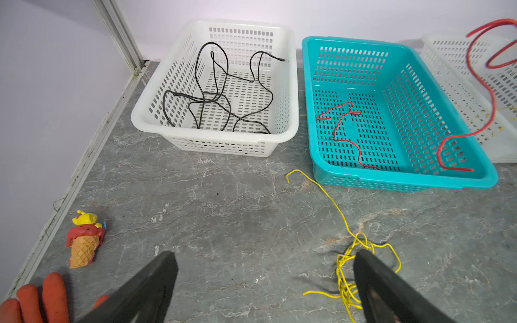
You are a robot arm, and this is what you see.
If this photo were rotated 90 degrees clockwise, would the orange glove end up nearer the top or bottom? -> top
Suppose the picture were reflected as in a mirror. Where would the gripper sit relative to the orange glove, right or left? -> left
